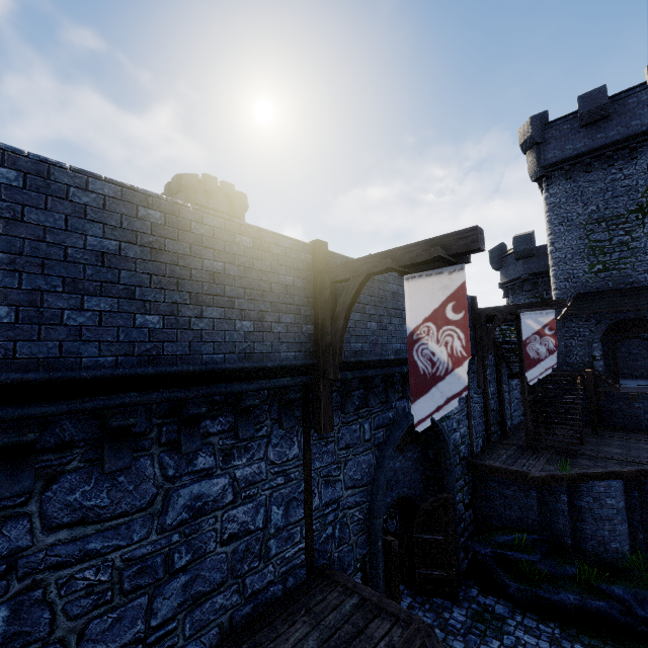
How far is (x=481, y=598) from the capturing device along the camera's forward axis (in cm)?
1109

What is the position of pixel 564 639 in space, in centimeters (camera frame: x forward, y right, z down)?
(928, 689, 903)

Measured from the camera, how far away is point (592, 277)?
19.4m

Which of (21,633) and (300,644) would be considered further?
(300,644)

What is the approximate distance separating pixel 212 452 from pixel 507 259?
96.6 ft

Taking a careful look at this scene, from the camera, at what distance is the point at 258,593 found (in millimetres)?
5859

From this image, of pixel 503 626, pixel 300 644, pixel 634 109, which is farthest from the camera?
pixel 634 109

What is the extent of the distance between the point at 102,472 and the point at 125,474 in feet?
0.99

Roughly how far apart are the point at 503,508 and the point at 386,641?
33.8 feet

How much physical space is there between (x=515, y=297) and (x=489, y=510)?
19768mm

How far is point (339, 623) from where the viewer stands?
5.57 meters

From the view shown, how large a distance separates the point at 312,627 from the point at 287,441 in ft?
9.90

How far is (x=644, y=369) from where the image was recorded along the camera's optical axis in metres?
21.9

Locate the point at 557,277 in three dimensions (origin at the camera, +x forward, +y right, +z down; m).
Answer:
(20.66, 14.88, -2.94)

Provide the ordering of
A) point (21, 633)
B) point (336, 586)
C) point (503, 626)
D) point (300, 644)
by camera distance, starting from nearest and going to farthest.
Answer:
point (21, 633), point (300, 644), point (336, 586), point (503, 626)

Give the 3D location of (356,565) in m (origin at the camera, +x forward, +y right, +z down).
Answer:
(7.95, 0.81, 5.92)

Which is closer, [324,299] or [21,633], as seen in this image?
[21,633]

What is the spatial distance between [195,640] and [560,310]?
76.9 ft

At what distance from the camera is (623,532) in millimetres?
11672

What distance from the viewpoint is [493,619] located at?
1027 centimetres

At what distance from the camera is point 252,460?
6.00 m

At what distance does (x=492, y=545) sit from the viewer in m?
11.9

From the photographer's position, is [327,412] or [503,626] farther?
[503,626]
